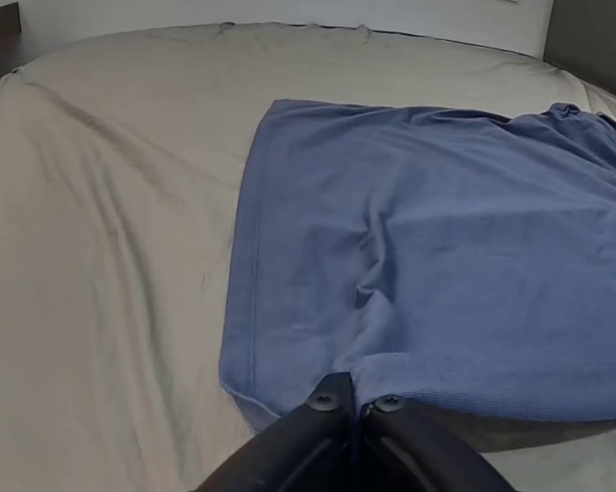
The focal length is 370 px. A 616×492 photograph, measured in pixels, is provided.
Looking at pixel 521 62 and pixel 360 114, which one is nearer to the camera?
pixel 360 114

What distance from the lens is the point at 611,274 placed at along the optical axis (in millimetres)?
244

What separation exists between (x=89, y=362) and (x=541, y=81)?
110.2 cm

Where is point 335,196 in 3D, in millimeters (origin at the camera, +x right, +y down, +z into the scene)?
(25, -45, 331)

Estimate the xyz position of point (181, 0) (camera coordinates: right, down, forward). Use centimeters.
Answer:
(-50.4, -89.9, 113.2)

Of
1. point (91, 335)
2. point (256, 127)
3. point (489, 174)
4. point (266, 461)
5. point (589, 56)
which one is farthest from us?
point (589, 56)

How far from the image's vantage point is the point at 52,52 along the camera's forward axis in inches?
41.43

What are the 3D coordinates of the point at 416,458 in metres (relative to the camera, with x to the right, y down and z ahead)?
(0.022, 0.046, 0.069)

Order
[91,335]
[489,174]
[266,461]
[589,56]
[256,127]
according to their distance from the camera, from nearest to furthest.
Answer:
[266,461] < [91,335] < [489,174] < [256,127] < [589,56]

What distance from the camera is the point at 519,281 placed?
0.249m

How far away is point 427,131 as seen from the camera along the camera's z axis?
46.2 cm

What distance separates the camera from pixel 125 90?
59.1 centimetres

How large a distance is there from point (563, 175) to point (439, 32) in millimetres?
1142

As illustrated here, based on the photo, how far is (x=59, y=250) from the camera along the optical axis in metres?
0.271

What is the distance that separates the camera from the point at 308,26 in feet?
3.841

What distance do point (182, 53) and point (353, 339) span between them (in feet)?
2.888

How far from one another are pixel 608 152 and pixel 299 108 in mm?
469

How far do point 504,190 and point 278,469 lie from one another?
36.8cm

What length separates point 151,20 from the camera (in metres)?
1.171

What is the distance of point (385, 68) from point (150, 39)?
2.628 ft

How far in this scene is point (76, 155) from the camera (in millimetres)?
395

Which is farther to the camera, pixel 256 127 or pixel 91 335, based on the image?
pixel 256 127

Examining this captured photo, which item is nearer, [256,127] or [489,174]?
[489,174]
